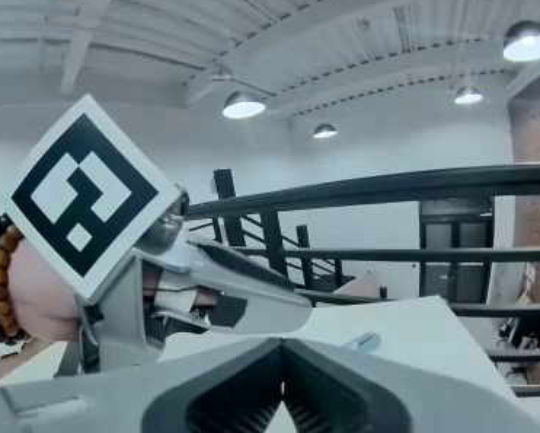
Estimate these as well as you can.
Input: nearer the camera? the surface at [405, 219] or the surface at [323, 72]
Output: the surface at [323, 72]
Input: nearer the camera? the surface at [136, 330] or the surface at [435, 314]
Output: the surface at [136, 330]
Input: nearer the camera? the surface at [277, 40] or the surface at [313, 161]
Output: the surface at [277, 40]
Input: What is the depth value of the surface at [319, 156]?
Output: 6.22 m
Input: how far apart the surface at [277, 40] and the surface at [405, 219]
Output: 5.14 m
